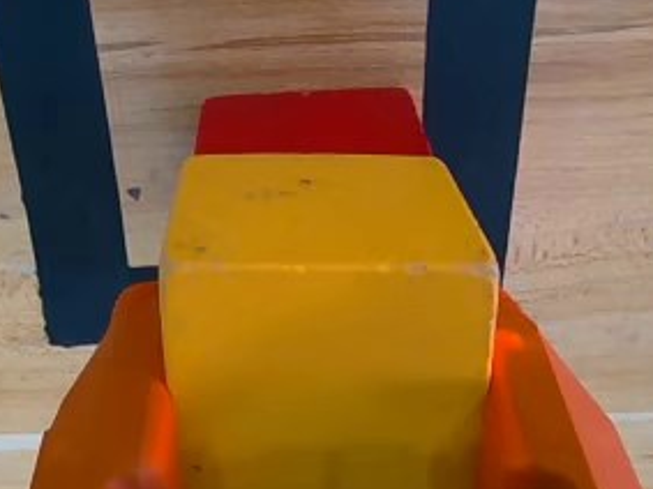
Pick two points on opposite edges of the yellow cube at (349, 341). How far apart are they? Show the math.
Actual span ≈ 4.2 cm
Edges: (164, 341), (492, 341)
Span in pixels = 492 - 164 = 328 px
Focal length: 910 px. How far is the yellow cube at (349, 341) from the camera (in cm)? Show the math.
Depth = focal length × actual span / span in pixels = 910 × 4.2 / 328 = 11.7 cm
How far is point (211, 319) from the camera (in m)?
0.11
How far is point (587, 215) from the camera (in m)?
0.19
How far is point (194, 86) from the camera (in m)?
0.17
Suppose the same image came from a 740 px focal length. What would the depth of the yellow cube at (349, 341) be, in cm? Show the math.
Depth = focal length × actual span / span in pixels = 740 × 4.2 / 328 = 9.5 cm
